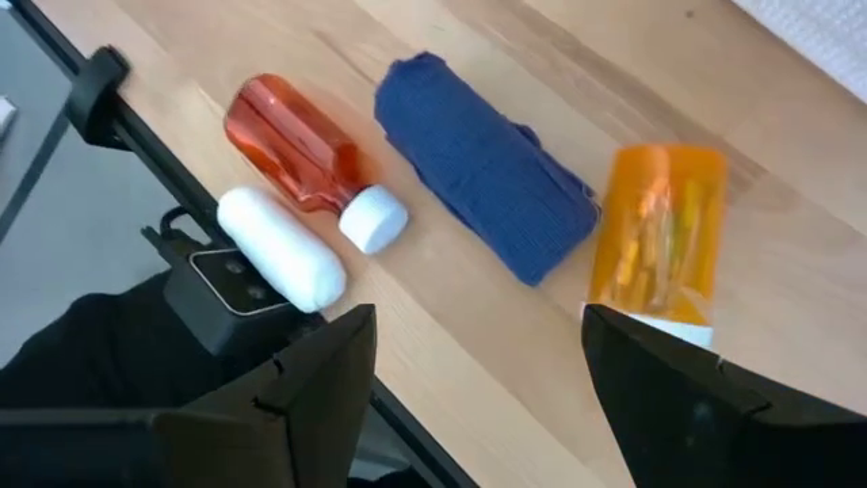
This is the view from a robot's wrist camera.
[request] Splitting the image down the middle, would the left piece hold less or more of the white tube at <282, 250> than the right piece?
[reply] More
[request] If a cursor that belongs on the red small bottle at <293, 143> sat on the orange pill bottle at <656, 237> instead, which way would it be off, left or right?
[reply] Right
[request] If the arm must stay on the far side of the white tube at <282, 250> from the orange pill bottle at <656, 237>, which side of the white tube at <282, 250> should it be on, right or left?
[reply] Left
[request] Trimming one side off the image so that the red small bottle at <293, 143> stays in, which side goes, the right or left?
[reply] Right
